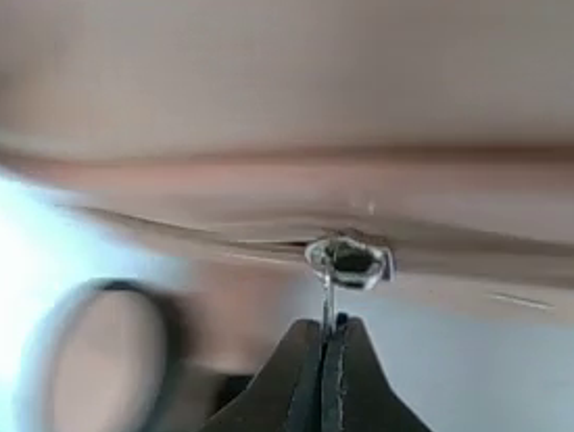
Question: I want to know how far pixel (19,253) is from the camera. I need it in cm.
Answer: 32.0 cm

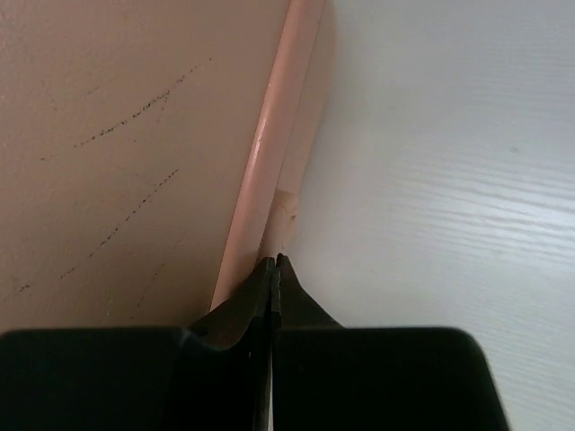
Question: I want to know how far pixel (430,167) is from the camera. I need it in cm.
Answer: 22.0 cm

